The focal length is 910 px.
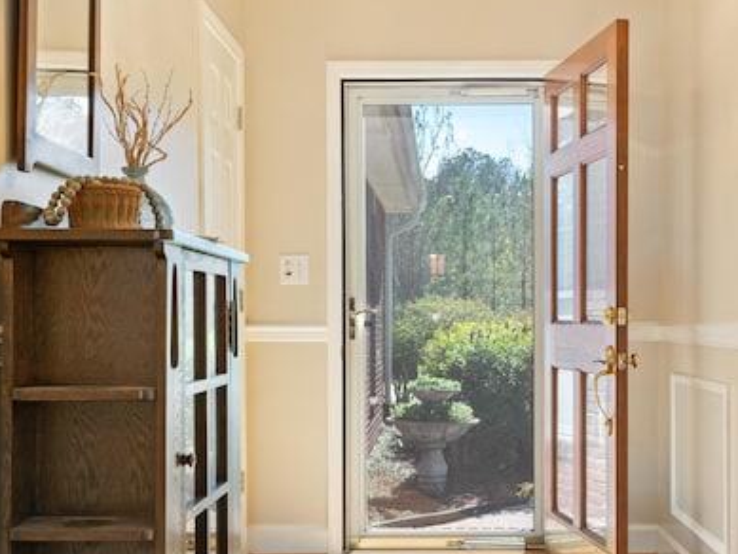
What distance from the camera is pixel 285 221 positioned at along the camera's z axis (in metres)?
3.84

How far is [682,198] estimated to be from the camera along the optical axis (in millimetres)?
3397

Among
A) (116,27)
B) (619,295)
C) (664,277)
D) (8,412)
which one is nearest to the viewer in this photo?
(8,412)

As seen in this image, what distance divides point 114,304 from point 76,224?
19 cm

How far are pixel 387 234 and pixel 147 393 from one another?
2325 millimetres

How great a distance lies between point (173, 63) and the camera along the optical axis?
2.92 metres

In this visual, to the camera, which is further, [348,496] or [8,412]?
[348,496]

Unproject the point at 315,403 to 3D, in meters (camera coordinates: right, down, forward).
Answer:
(-0.22, 0.52, 3.79)

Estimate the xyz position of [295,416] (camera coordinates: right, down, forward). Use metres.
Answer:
(-0.31, 0.58, 3.80)

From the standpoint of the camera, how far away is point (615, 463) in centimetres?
302

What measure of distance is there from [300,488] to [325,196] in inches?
47.9

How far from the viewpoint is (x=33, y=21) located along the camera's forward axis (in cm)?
187

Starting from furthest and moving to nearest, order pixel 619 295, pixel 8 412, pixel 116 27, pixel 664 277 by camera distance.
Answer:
pixel 664 277
pixel 619 295
pixel 116 27
pixel 8 412

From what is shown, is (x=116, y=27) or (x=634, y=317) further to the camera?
(x=634, y=317)

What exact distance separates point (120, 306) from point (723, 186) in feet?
6.56

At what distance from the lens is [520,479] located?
12.6 ft

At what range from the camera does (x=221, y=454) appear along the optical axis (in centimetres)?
218

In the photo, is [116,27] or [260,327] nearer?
[116,27]

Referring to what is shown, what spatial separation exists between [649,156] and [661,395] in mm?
987

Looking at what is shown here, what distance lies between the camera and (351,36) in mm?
3857

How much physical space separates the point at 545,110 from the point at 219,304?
6.84 feet

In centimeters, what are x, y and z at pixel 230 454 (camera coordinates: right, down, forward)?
(-34, 44, 225)

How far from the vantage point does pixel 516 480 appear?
152 inches
